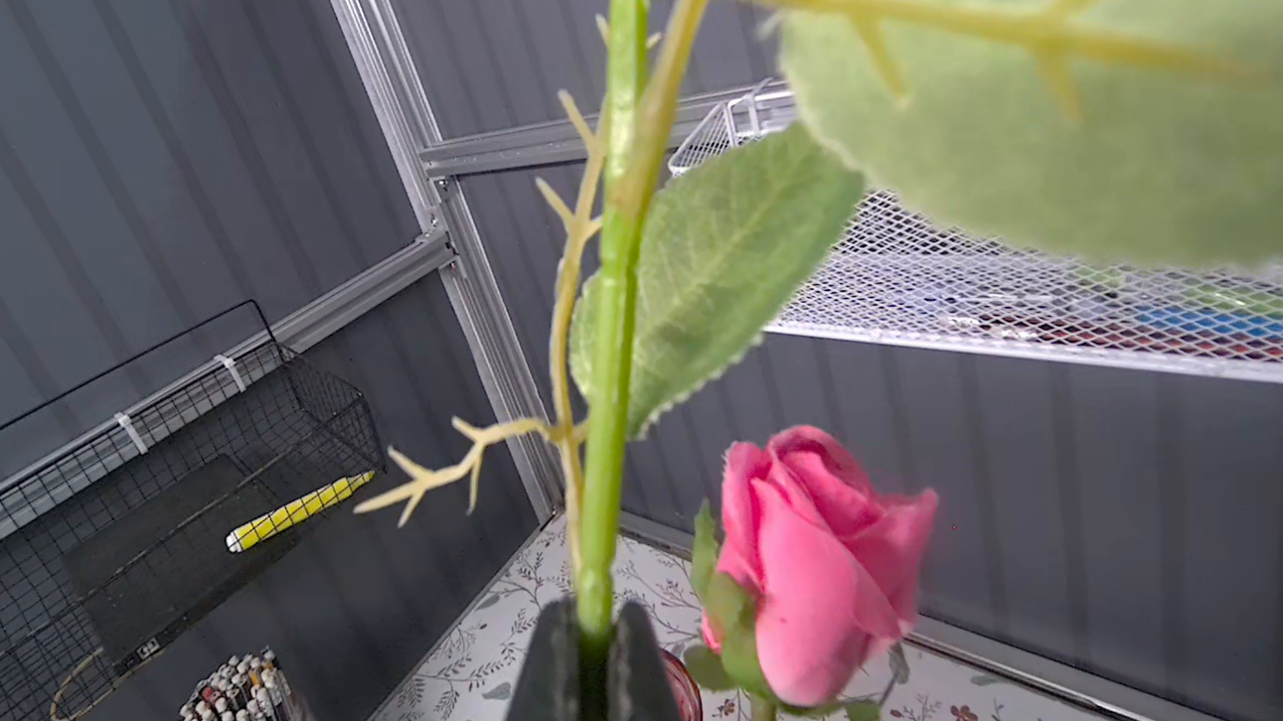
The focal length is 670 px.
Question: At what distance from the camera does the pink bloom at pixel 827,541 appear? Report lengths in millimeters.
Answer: 150 mm.

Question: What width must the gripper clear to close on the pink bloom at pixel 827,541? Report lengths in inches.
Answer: 1.7 in.

